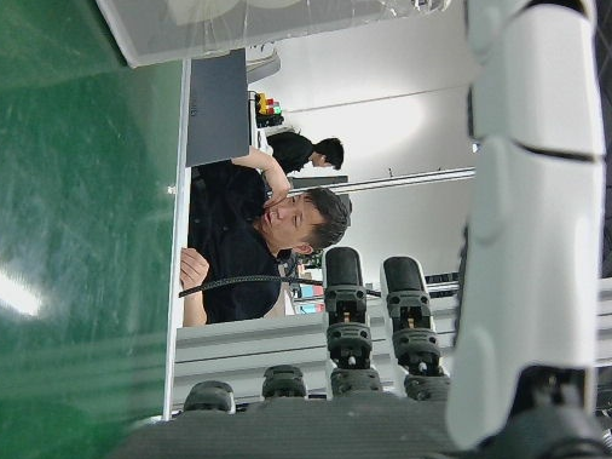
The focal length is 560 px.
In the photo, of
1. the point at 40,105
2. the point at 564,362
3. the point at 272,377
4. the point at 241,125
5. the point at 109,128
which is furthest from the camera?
the point at 241,125

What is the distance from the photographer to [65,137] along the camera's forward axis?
221 mm

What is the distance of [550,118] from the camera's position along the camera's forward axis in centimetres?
8.8

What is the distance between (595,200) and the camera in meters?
0.09

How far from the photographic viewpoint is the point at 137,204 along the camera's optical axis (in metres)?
0.29

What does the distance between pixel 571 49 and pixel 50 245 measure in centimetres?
17.0

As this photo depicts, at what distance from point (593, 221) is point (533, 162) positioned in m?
0.01

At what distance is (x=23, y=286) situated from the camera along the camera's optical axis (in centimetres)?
17.4

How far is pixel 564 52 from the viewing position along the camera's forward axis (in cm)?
9.9

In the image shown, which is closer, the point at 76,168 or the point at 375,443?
the point at 375,443

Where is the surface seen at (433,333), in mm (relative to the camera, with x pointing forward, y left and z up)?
(227, -52, -42)

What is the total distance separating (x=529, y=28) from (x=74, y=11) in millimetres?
216

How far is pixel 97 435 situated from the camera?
20.9cm

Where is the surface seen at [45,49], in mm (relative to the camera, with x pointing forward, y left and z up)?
(215, 100, 69)

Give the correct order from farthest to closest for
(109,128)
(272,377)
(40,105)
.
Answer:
(109,128) > (272,377) > (40,105)

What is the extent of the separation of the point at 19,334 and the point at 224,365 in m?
0.28

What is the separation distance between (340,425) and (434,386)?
0.10 m

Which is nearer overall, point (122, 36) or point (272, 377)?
point (272, 377)

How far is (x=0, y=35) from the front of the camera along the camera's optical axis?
7.18 inches

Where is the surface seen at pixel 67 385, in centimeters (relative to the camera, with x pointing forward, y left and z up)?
(19.1, 8.3, -5.4)

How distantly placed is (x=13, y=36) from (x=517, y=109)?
17.3 centimetres

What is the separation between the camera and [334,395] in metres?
0.22
